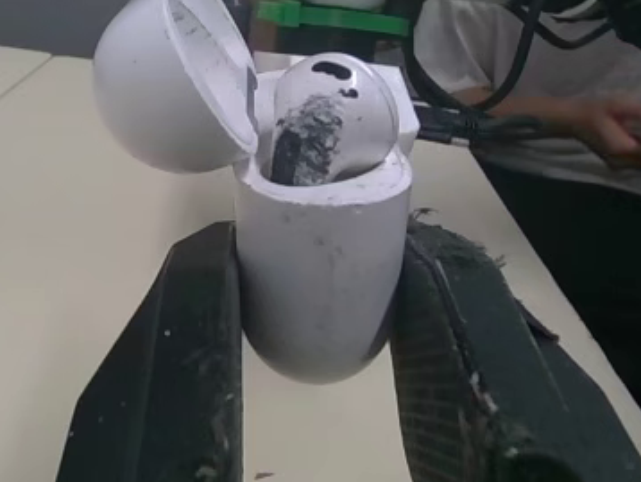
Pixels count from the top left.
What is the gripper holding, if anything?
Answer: An open white earbud case
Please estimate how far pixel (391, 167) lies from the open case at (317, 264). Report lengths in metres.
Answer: 0.014 m
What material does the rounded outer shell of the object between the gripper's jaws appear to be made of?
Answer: Smooth plastic
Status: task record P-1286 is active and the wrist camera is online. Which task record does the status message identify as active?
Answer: The active task record is P-1286.
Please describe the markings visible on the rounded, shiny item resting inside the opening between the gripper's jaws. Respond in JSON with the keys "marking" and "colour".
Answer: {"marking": "dark openings and a rough, speckled patch", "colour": "black and grey"}
